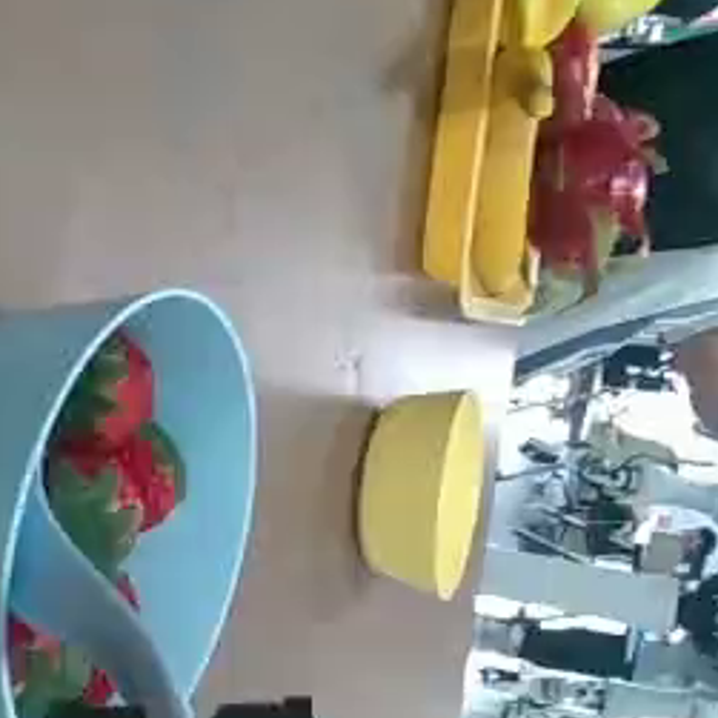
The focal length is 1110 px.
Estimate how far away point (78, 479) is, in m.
0.261
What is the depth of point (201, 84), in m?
0.361
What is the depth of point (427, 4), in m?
0.590
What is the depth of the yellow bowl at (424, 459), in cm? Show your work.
True span ≈ 10.0 cm
Edges: (404, 583), (438, 397)
Span in pixels = sqrt((438 - 404)^2 + (583 - 397)^2) = 189 px
Distance = focal length * true span / span in pixels = 1110 * 10.0 / 189 = 58.7 cm
